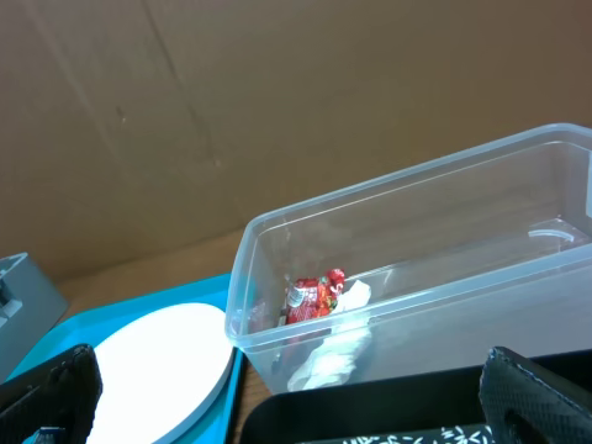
closer to viewer the spot at column 355, row 132 vs the spot at column 56, row 427 - the spot at column 56, row 427
the spot at column 455, row 397 camera distance - 25.7 cm
the spot at column 398, row 222 depth (from camera) - 42.3 cm
sensor-to-spot at column 31, row 144 distance - 60.0 cm
the spot at column 199, row 74–the spot at column 398, row 222 distance - 34.5 cm
distance from camera to the spot at column 278, row 426 - 28.4 cm
the spot at column 199, row 74 camera range - 55.3 cm
3D distance between the spot at column 455, row 397 and the spot at column 355, row 132 - 41.0 cm
